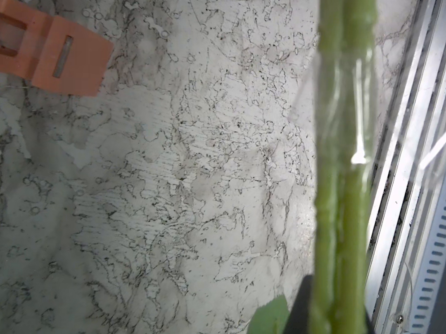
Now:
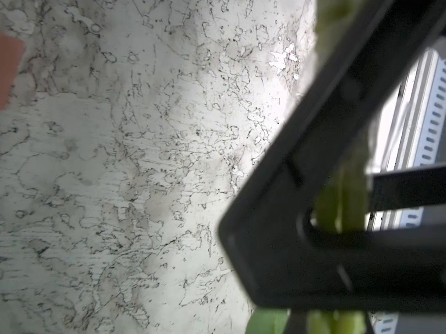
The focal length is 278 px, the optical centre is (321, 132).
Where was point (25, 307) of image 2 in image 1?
[95, 259]
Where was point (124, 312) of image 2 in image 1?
[169, 278]
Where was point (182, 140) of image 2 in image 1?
[225, 131]
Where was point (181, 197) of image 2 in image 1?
[222, 181]
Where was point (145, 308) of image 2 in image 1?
[185, 277]
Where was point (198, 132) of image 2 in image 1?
[239, 125]
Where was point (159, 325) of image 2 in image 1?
[195, 295]
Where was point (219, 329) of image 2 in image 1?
[247, 309]
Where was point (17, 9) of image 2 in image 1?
[111, 19]
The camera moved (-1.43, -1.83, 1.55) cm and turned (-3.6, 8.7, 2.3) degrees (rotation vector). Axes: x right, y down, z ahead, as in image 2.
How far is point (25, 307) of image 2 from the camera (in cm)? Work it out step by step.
In image 1: (95, 259)
Lens distortion: small, but non-square pixels can throw off triangulation
Depth by eye ≈ 18.6 cm
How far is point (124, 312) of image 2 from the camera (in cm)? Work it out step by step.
In image 1: (169, 278)
Lens distortion: small, but non-square pixels can throw off triangulation
Depth by eye ≈ 21.5 cm
